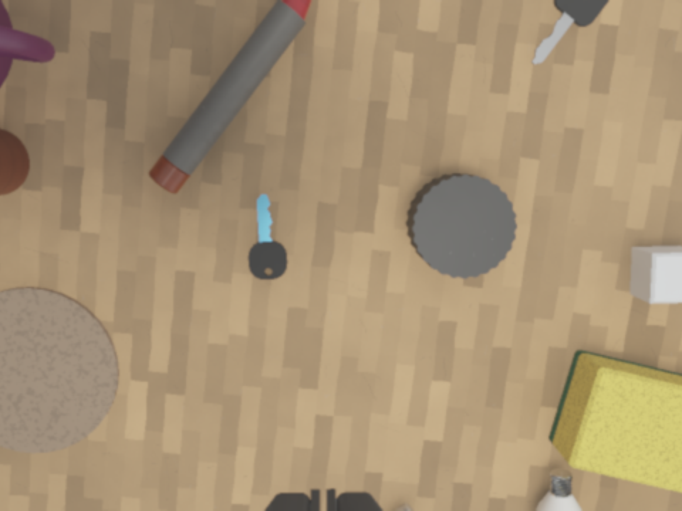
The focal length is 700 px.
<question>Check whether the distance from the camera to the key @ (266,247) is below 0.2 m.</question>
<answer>nope</answer>
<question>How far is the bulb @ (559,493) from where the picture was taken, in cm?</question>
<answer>39.0 cm</answer>
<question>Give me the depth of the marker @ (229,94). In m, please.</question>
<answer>0.349 m</answer>
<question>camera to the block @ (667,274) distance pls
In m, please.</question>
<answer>0.364 m</answer>
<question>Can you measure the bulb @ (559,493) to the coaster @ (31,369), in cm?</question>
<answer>29.7 cm</answer>
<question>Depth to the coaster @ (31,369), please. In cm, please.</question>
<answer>38.0 cm</answer>
